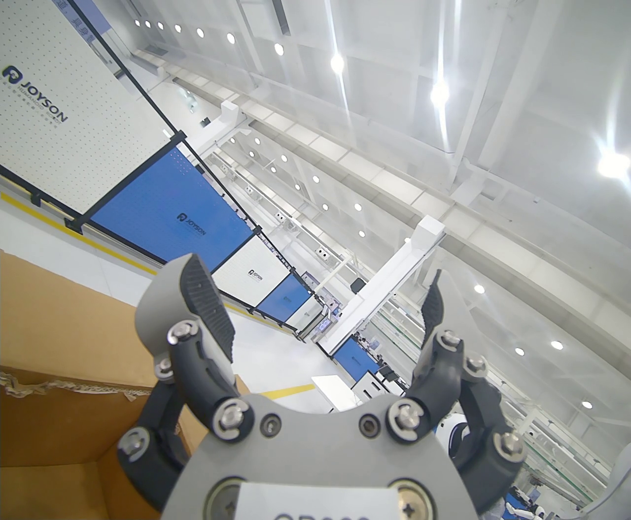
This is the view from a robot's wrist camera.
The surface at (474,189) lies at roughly 25.6 ft from the camera.
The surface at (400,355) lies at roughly 32.2 ft from the camera.
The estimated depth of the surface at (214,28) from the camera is 32.3 ft.
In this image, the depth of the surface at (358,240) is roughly 37.6 ft.
